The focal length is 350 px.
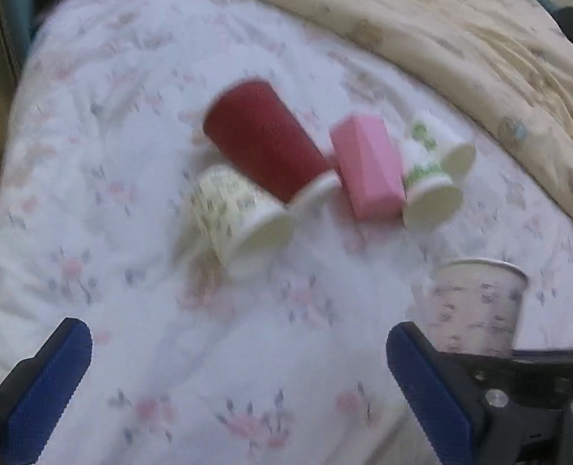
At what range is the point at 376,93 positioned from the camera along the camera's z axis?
0.48 meters

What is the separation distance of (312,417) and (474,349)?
0.13 m

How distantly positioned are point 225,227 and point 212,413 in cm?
13.6

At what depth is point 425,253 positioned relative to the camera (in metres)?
0.35

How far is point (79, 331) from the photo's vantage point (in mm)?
95

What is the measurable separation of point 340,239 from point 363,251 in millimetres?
25

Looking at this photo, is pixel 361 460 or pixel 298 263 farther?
pixel 298 263

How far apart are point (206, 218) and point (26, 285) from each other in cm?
15.9

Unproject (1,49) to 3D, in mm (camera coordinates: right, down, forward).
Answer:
(-408, -273, 330)

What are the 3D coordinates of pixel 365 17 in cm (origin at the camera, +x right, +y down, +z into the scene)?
(14.6, -36.0, 50.3)

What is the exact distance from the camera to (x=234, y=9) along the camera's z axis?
54.8cm

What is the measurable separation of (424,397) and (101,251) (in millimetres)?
266

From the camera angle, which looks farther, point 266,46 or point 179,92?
point 266,46

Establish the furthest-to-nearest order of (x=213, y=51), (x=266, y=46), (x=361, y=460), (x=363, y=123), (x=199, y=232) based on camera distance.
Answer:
(x=266, y=46) > (x=213, y=51) > (x=363, y=123) > (x=199, y=232) > (x=361, y=460)

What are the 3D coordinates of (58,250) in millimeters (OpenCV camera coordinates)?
(-190, 16, 247)

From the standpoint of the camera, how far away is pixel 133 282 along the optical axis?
0.858 feet

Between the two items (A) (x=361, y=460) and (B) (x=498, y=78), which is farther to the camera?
(B) (x=498, y=78)

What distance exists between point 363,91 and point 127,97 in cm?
33.3

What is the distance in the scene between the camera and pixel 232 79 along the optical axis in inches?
17.06

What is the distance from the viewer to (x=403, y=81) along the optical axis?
49.8cm

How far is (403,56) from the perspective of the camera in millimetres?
503

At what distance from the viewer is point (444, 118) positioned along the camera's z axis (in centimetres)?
47.3

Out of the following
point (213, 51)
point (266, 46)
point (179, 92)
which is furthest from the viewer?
point (266, 46)
